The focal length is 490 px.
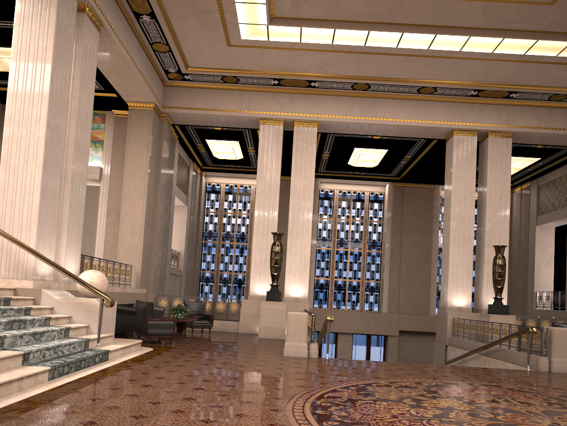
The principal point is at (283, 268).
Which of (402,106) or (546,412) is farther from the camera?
(402,106)

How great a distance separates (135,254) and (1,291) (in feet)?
20.4

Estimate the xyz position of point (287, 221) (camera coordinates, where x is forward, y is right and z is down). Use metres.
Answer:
(21.13, 0.18, -2.08)

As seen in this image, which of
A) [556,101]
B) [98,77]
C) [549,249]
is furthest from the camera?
[549,249]

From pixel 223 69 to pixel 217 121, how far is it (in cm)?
180

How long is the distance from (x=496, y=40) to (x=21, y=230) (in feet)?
35.7

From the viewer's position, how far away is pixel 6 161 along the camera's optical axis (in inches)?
314

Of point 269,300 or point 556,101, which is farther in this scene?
point 556,101

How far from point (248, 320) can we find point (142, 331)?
4.73 meters

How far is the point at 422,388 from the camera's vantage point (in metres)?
6.33

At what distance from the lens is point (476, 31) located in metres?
11.2

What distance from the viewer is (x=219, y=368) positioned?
6976mm

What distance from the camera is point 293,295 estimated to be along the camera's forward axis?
1425 centimetres

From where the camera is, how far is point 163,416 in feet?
13.3

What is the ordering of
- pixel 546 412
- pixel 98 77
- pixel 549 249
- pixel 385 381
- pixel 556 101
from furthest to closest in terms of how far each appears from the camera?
pixel 549 249 > pixel 556 101 > pixel 98 77 > pixel 385 381 > pixel 546 412

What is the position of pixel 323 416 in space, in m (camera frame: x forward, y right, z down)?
(4.45, 0.37, 1.34)

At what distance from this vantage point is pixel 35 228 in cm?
790

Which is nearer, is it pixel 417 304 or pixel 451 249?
pixel 451 249

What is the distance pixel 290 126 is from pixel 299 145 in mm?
937

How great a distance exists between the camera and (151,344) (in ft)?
31.2

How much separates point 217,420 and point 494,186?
42.4ft

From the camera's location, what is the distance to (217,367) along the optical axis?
276 inches

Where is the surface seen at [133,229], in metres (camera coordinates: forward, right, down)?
(13.68, -4.20, -1.11)
